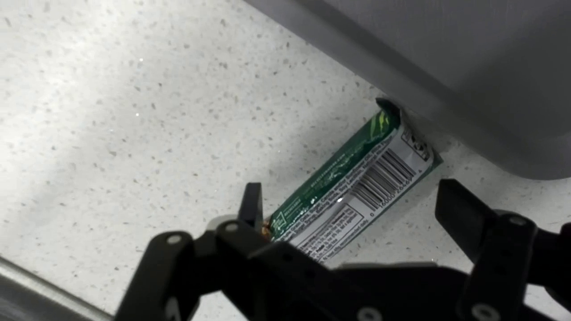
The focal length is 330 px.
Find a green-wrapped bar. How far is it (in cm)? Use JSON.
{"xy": [343, 191], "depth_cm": 17.8}
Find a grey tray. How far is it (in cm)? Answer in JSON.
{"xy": [491, 58], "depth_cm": 17.3}
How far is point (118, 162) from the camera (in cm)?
18.6
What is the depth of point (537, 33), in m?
0.17
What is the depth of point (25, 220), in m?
0.20
